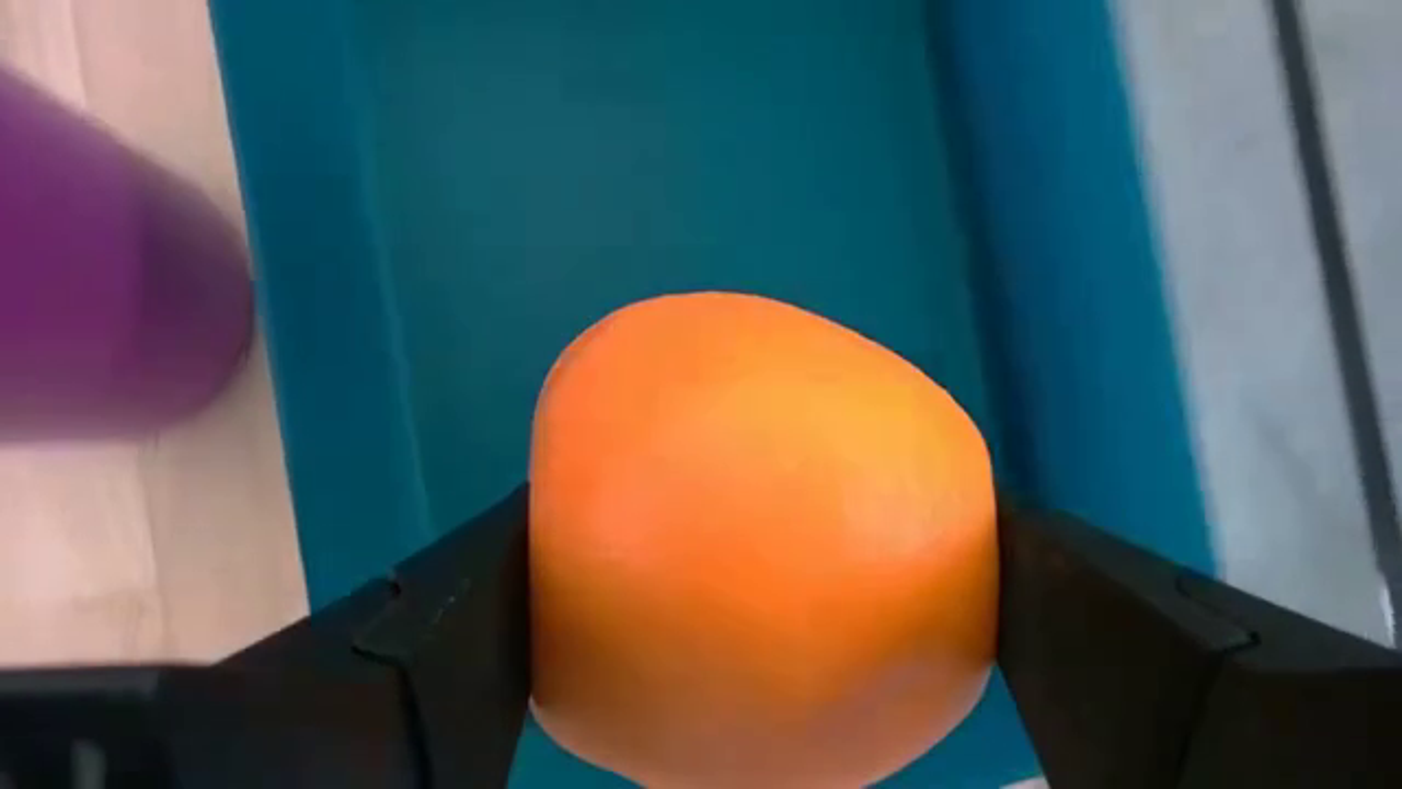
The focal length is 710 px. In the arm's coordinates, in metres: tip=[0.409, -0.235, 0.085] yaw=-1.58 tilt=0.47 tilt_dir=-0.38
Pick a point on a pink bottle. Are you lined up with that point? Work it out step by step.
Pink bottle: at (123, 270)
Where the gripper would land: (766, 510)
Error right in the image ≈ -0.111 m
Error up in the image ≈ 0.041 m
Image right, in the arm's axes = (cos(yaw), sin(yaw)) = (cos(-1.58), sin(-1.58)) = (-0.009, -1.000)
Image up, in the arm's axes = (-sin(yaw), cos(yaw)) = (1.000, -0.009)
Move = error right × image right + error up × image up = -0.111 × (-0.009, -1.000) + 0.041 × (1.000, -0.009) = (0.042, 0.111) m
Target = tip + move = (0.409, -0.235) + (0.042, 0.111) = (0.451, -0.124) m
Distance to move = √(0.042² + 0.111²) = 0.119 m
Lined up (within 0.02 m)? 0.119 ≥ 0.02, so no
